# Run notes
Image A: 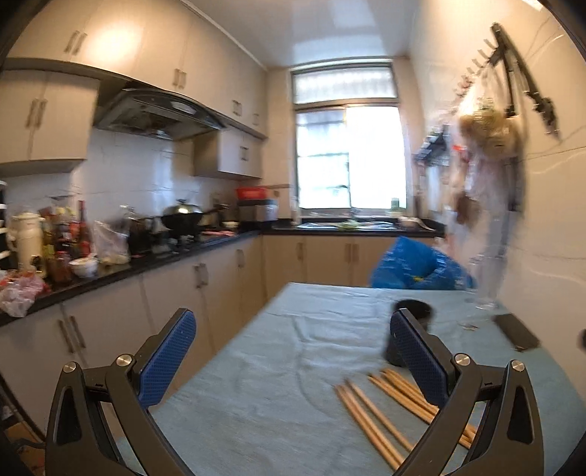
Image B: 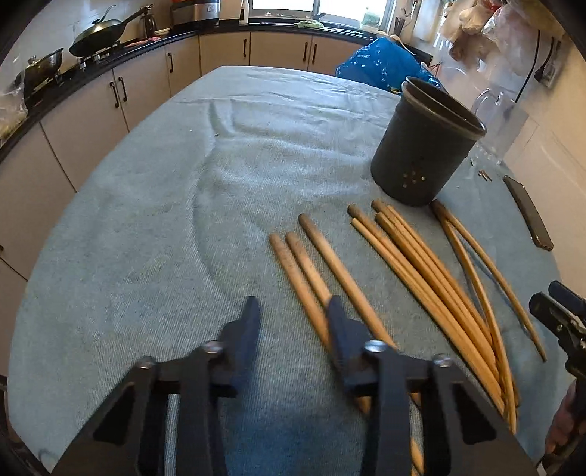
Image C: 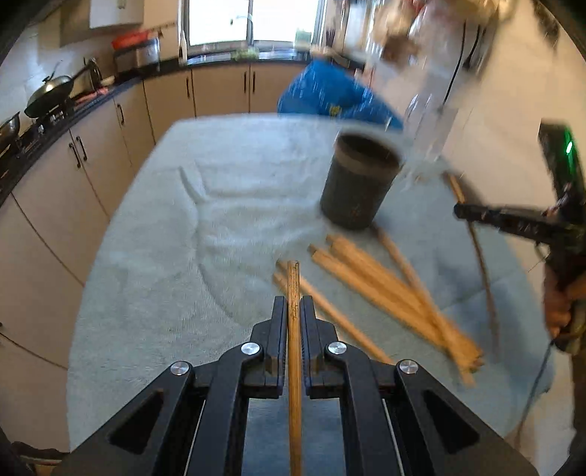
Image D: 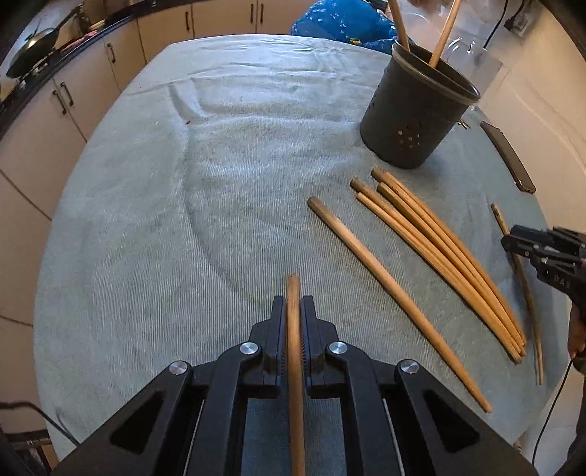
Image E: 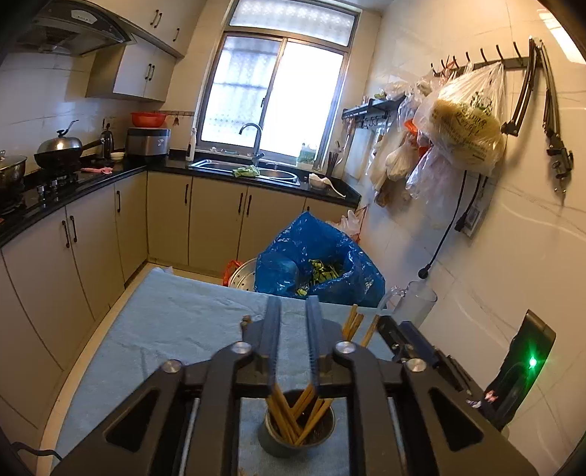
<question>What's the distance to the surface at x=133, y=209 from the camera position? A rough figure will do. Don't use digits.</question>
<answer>one hundred twenty-one centimetres</answer>
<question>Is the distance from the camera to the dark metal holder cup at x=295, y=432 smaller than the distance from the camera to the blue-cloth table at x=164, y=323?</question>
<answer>yes</answer>
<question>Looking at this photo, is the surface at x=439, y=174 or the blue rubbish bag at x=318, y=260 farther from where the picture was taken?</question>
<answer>the blue rubbish bag at x=318, y=260</answer>
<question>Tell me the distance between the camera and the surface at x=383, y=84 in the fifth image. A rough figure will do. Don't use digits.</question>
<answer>one hundred twenty-six centimetres</answer>
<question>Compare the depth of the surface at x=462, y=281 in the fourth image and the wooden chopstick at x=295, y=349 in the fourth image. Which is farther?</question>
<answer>the surface at x=462, y=281 in the fourth image</answer>
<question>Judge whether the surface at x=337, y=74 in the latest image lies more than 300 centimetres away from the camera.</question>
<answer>no</answer>
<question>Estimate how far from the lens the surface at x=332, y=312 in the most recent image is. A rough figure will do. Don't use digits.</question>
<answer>fifty-five centimetres</answer>
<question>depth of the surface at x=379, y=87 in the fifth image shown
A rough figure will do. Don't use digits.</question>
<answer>one hundred thirty-two centimetres</answer>
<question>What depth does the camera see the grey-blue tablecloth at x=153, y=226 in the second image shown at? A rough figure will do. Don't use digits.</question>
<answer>fifteen centimetres</answer>
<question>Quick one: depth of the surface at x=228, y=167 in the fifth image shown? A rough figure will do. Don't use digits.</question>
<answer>one hundred fifty-one centimetres</answer>
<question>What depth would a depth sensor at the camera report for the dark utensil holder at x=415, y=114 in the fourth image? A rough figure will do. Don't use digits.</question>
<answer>fourteen centimetres</answer>
